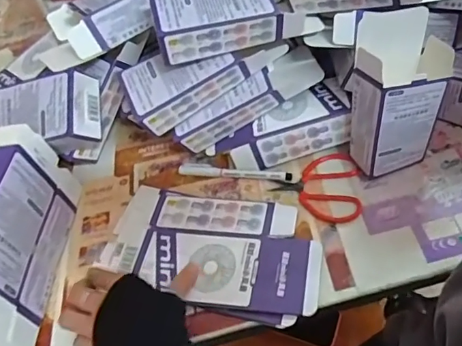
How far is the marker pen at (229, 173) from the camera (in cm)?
56.7
